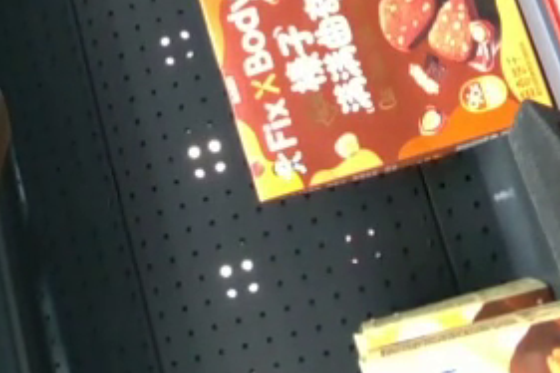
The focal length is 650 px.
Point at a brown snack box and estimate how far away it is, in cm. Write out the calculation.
Position in the image: (381, 70)
Edges: (231, 102), (515, 2)
Size in pixels = sqrt((515 - 231)^2 + (102 - 2)^2) = 301 px
True size: about 16.8 cm
Depth = focal length * true size / size in pixels = 650 * 16.8 / 301 = 36.3 cm
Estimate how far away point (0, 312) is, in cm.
60.7
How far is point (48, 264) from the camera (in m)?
0.64
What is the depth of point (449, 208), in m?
0.56
